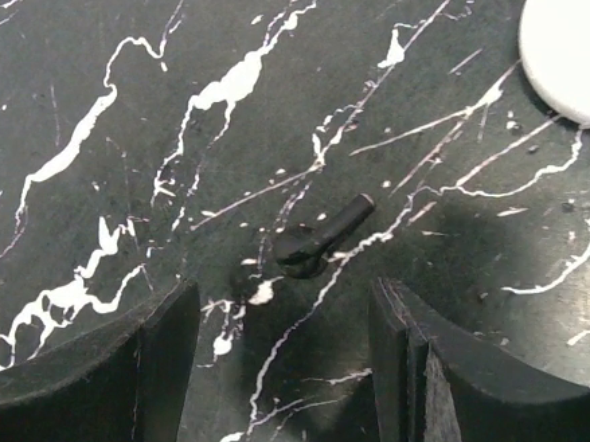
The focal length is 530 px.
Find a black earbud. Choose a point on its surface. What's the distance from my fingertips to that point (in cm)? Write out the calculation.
Where the fingertips would meet: pixel (282, 287), depth ≈ 14.9 cm
Black earbud: pixel (303, 246), depth ≈ 16.3 cm
Ahead = object depth - fingertip depth = 16.3 - 14.9 = 1.4 cm
Right of the fingertips ≈ 0.6 cm
Down from the fingertips ≈ -1.1 cm
Distance = sqrt(ahead^2 + right^2 + down^2) = sqrt(1.4^2 + 0.6^2 + (-1.1)^2) = 1.9 cm
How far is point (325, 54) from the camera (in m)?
0.16
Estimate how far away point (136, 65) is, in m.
0.18
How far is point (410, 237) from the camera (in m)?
0.15
